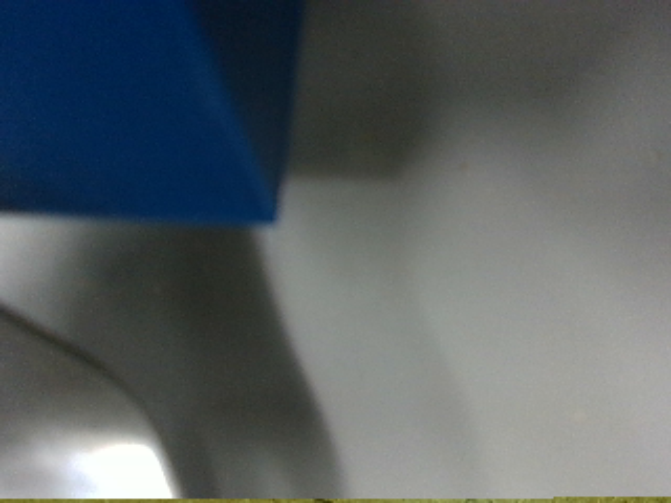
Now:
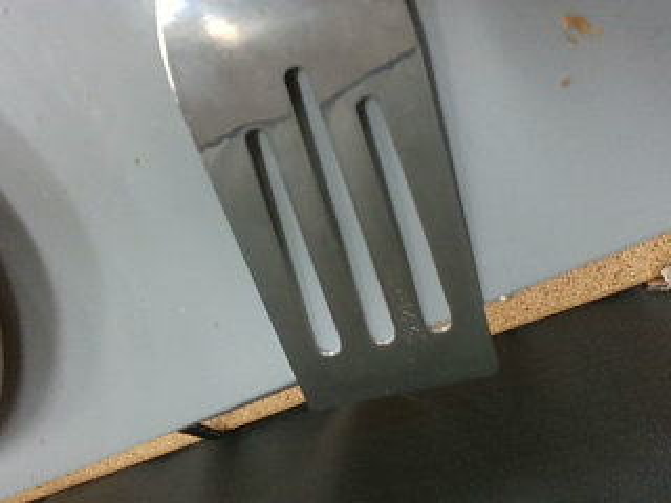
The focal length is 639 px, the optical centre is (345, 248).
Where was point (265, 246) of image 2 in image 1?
out of view
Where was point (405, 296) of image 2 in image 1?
out of view
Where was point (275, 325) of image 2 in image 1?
out of view
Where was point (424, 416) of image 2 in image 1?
out of view
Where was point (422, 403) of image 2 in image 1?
out of view
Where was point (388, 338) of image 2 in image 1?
out of view
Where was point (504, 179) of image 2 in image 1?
out of view
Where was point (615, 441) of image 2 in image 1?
out of view
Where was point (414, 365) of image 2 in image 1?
out of view
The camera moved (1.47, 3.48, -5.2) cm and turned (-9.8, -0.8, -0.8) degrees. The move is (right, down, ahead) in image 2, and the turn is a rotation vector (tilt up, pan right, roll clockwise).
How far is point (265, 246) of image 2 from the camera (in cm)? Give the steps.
Same point in image 1: out of view, so can't triangulate
Depth by eye ≈ 12.2 cm
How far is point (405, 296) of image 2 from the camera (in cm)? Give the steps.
Same point in image 1: out of view, so can't triangulate
Depth by eye ≈ 12.6 cm
